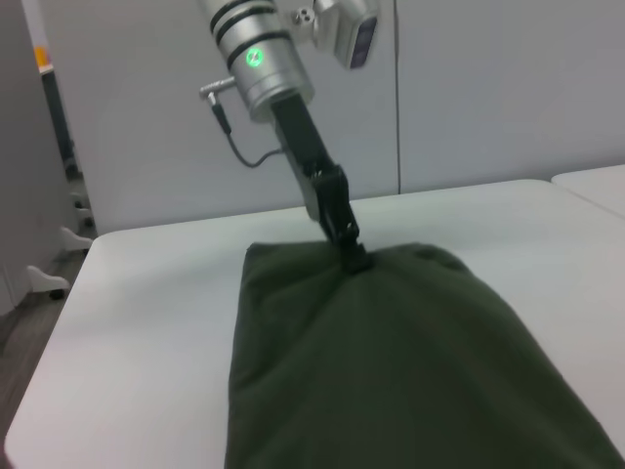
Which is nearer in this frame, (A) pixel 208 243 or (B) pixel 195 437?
(B) pixel 195 437

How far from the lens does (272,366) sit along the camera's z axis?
0.40 metres

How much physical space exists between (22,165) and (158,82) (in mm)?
1749

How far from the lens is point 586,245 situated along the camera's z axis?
60.4cm

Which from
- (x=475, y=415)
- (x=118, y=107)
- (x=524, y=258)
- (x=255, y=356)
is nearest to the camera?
(x=475, y=415)

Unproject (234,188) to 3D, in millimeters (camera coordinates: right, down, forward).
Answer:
(-107, -61, 759)

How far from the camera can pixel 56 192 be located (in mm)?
2510

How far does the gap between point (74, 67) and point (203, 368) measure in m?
0.41

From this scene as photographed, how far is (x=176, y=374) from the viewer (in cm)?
44.3

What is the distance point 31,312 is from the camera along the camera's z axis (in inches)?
81.70

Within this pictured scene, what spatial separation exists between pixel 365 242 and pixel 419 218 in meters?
0.10

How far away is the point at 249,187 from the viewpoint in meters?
0.76

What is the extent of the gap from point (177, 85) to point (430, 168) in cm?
34.6

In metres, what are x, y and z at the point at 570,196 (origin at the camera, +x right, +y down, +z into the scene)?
(0.314, -0.048, 0.741)

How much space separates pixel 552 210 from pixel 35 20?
129.30 inches

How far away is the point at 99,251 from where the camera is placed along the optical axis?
0.68 m

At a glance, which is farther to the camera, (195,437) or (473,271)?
(473,271)

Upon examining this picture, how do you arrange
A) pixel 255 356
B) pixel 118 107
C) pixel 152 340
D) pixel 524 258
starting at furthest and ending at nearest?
pixel 118 107
pixel 524 258
pixel 152 340
pixel 255 356

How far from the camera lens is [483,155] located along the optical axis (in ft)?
2.67

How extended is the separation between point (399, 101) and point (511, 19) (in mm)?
170

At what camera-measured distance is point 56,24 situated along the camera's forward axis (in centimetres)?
64.9

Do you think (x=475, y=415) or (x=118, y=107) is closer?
(x=475, y=415)

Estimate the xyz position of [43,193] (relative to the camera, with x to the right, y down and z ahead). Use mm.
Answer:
(-1087, -166, 2365)
